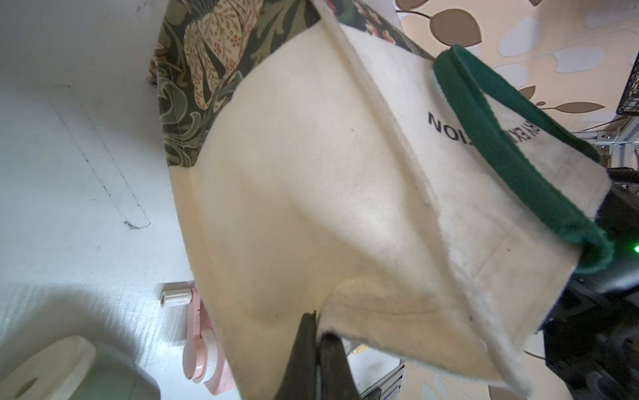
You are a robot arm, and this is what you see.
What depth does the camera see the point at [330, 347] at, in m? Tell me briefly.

Relative to the camera, the point at [330, 347] sits at a depth of 0.072 m.

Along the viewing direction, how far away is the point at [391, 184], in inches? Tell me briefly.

The point at [391, 184] lies at roughly 3.6 in from the camera.

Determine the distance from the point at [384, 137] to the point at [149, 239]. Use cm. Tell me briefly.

The distance separating the point at [384, 137] and the point at [149, 239] is roughly 17.8 cm.

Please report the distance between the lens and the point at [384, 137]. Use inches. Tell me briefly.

In this image, the depth of the point at [384, 137] is roughly 3.7 in.

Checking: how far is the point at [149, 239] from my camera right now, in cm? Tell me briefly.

Along the camera's viewing axis, the point at [149, 239] is 16.6 cm out.

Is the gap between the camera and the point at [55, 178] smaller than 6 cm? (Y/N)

N

